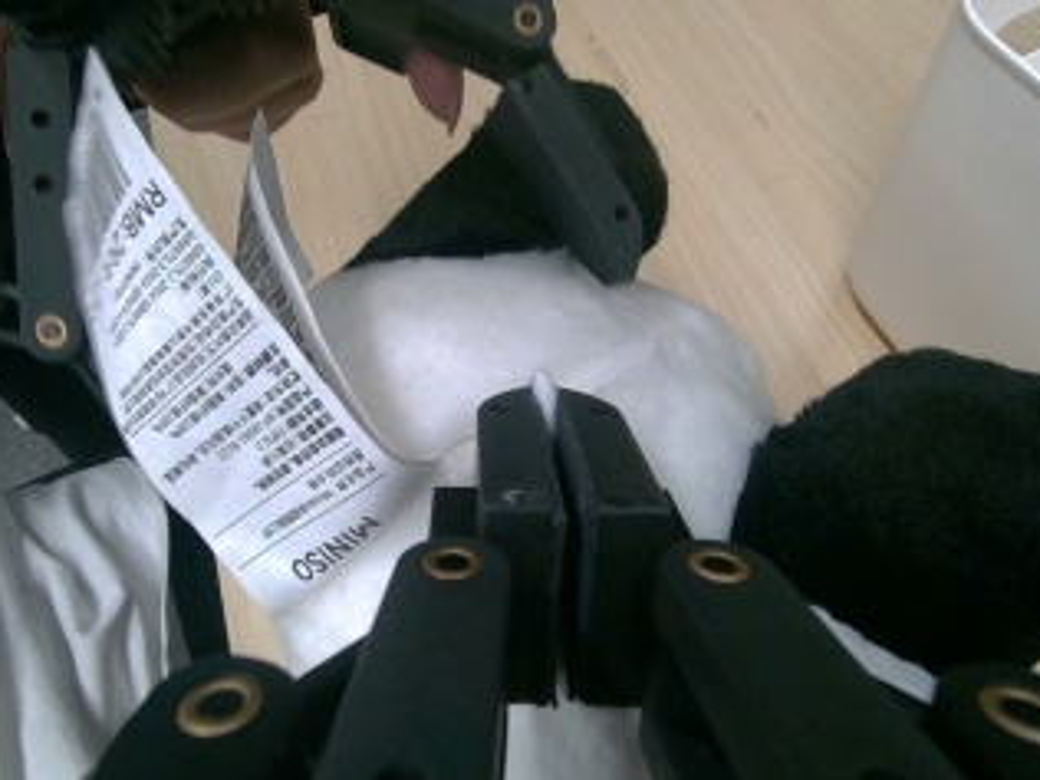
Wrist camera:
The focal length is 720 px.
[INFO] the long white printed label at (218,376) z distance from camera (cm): 12
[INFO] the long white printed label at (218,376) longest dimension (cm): 8
